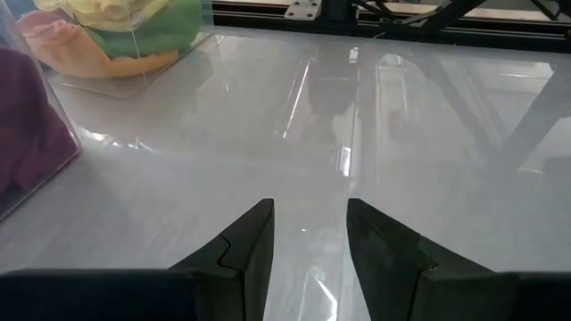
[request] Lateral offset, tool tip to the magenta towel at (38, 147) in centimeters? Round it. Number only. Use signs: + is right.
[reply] -22
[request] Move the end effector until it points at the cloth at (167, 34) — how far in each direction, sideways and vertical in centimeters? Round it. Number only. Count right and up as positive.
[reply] [-16, 9]
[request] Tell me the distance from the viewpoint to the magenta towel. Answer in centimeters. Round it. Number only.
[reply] 24
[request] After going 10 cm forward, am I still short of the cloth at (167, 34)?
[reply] yes
